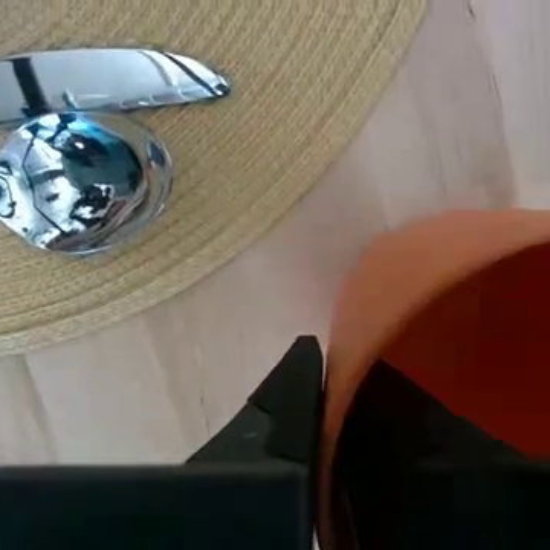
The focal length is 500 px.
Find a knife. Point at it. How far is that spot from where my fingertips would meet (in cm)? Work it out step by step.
Where the fingertips would meet: pixel (328, 362), depth: about 10.9 cm
Knife: pixel (121, 78), depth: about 14.7 cm
Forward = object depth - fingertip depth = 14.7 - 10.9 = 3.8 cm
Right of the fingertips: about -5.8 cm
Down from the fingertips: about -7.8 cm
Straight-line distance = sqrt(forward^2 + right^2 + down^2) = sqrt(3.8^2 + (-5.8)^2 + (-7.8)^2) = 10.4 cm
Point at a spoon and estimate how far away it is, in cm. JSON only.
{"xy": [74, 184], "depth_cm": 14.9}
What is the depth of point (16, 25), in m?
0.145
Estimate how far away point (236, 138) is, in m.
0.154
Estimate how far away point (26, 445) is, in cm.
17.4
